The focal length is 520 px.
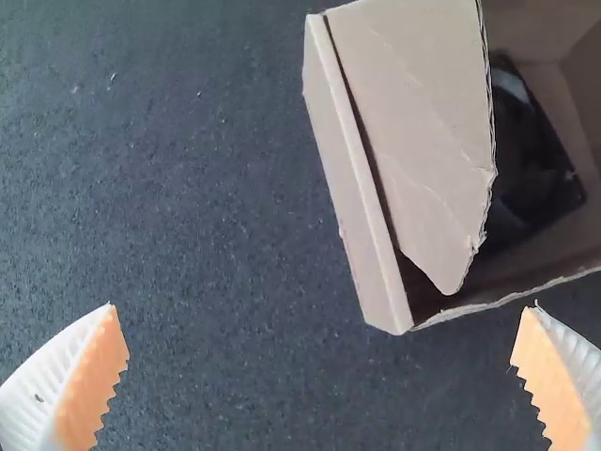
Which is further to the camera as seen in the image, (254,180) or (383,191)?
(254,180)

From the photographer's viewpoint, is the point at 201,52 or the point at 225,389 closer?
the point at 225,389

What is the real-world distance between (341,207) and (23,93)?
21.4 cm

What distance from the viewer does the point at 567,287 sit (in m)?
0.27

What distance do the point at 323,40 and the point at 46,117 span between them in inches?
7.19

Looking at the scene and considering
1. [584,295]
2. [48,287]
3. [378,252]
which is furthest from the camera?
[584,295]

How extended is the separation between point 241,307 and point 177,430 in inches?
3.00

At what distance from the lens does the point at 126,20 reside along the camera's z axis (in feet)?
0.89

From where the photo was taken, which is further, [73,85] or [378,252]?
[73,85]

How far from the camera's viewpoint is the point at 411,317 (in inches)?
6.63

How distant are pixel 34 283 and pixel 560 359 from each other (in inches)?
10.29

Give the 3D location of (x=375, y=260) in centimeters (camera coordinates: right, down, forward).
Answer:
(1.8, 0.9, 18.1)

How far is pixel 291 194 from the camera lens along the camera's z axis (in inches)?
10.42

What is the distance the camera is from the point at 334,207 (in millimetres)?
261

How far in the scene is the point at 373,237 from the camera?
176 mm

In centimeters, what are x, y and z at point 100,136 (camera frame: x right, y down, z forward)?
(-12.5, -5.5, 26.2)

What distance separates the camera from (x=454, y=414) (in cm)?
25.6

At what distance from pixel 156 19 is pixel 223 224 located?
135 mm

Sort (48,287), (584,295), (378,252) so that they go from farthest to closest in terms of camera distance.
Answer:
1. (584,295)
2. (48,287)
3. (378,252)

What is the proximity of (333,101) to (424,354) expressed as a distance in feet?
0.47

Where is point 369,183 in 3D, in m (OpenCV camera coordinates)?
(0.016, -0.018, 0.177)

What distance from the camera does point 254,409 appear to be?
0.819 ft

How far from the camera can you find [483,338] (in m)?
0.26
